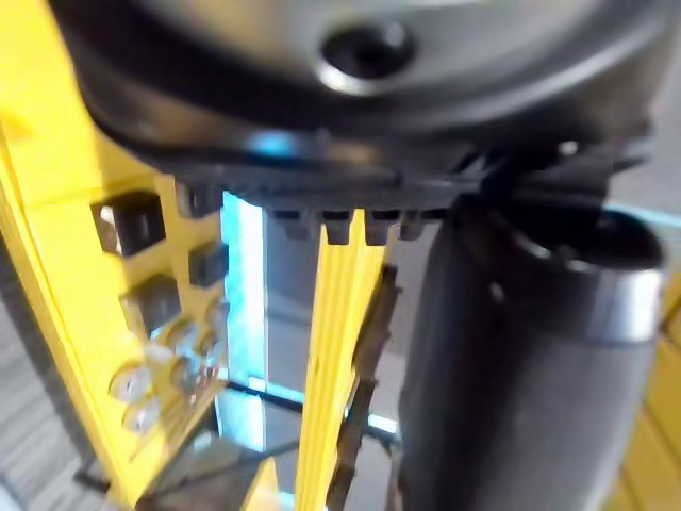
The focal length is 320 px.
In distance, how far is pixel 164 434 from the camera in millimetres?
985

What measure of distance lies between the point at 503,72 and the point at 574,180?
0.81 inches

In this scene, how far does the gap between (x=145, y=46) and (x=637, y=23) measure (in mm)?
63

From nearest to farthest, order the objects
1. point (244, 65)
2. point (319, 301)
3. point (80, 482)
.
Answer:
1. point (244, 65)
2. point (319, 301)
3. point (80, 482)

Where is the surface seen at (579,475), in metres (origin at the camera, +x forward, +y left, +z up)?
(0.049, -0.035, -0.032)

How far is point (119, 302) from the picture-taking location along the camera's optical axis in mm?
694

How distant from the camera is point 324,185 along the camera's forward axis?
2.63 inches

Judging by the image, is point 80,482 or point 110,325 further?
point 80,482

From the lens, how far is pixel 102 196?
0.59 metres

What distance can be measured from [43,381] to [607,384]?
3.807ft

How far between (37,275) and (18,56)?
12.71 inches

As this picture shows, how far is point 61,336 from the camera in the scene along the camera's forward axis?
59.1cm

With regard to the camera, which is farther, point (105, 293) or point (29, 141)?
point (105, 293)

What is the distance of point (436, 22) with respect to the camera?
0.139 ft

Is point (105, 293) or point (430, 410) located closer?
point (430, 410)

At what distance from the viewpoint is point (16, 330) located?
711 mm

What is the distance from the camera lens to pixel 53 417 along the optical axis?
856mm

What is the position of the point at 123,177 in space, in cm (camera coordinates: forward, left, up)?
(62.5, 45.5, 18.6)

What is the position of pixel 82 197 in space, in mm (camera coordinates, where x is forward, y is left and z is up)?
(558, 480, 131)

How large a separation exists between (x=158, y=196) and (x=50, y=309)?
0.933 ft

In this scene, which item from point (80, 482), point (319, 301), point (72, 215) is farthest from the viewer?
point (80, 482)

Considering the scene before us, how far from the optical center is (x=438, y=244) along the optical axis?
6.1 cm

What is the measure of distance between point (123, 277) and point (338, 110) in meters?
0.81
